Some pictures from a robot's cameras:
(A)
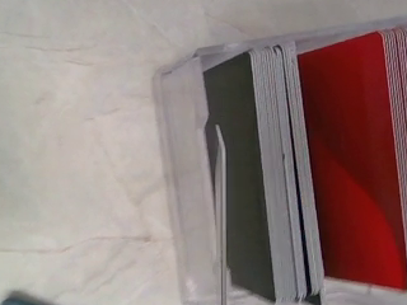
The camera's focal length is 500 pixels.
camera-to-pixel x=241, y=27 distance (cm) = 22.2
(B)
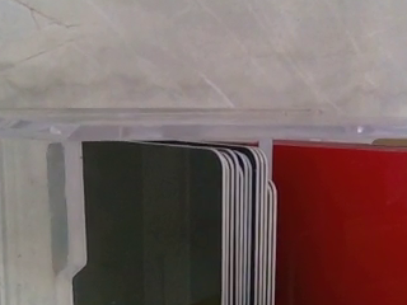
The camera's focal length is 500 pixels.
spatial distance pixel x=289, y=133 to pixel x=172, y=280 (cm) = 7.9
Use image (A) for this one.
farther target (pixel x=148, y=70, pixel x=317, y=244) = pixel x=148, y=70
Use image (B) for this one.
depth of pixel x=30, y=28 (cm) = 12.2
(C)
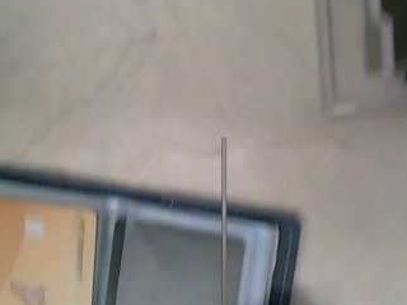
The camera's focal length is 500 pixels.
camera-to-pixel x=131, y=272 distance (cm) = 20.3
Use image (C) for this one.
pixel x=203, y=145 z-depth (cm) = 20.6
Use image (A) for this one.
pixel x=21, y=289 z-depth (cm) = 22.0
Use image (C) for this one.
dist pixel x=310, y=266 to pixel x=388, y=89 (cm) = 7.6
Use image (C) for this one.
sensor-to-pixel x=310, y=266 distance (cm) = 19.8
